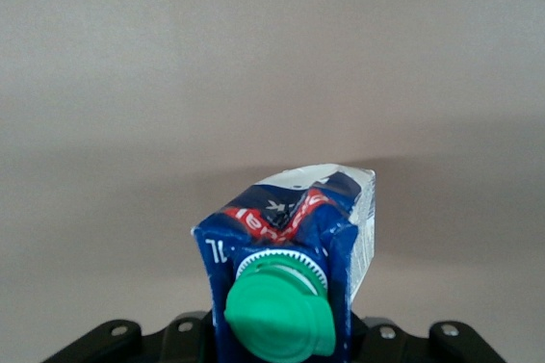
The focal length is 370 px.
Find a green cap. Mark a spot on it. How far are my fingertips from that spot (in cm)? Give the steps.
Where the fingertips would meet: pixel (285, 298), depth ≈ 16.4 cm
Green cap: pixel (279, 315), depth ≈ 11.5 cm
Ahead = object depth − fingertip depth = 11.5 − 16.4 = -4.9 cm
Right of the fingertips ≈ 0.1 cm
Down from the fingertips ≈ -1.3 cm
Straight-line distance = √(ahead² + right² + down²) = √((-4.9)² + 0.1² + (-1.3)²) = 5.1 cm
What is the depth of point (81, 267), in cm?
36.9
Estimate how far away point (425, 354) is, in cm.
10.2
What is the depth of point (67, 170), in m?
0.34
